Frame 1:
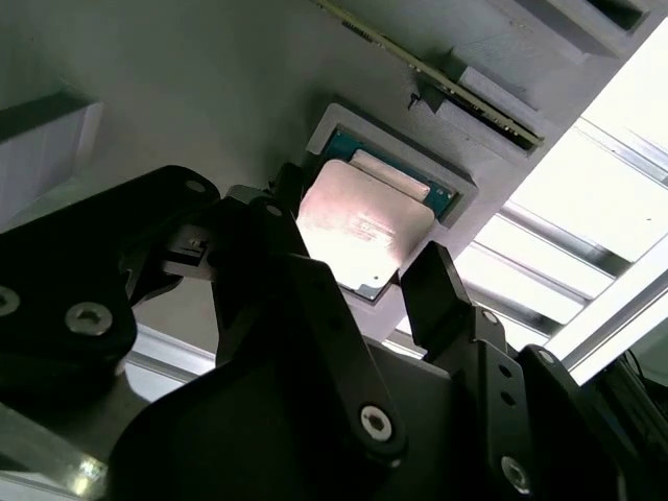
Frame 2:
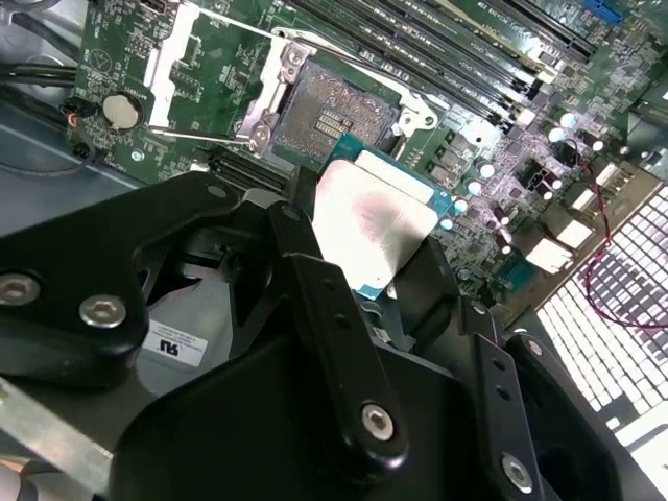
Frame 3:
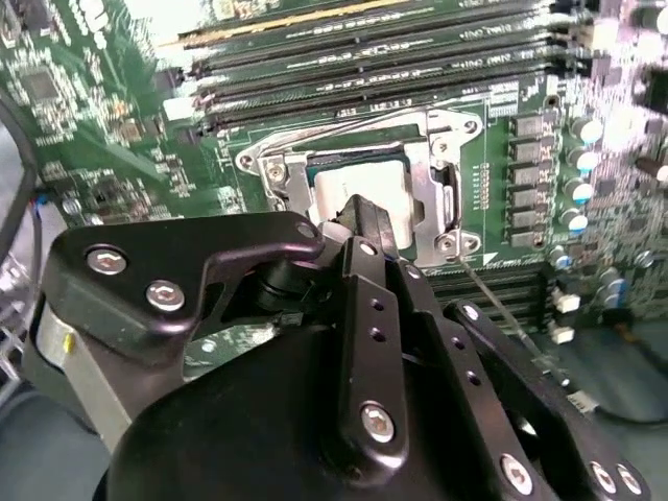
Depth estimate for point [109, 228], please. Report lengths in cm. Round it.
8

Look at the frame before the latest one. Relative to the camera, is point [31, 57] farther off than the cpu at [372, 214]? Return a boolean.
true

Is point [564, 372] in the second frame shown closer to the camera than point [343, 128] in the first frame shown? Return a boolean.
true

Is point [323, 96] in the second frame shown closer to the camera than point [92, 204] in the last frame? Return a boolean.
false

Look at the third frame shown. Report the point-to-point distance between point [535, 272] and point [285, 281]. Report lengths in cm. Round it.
15

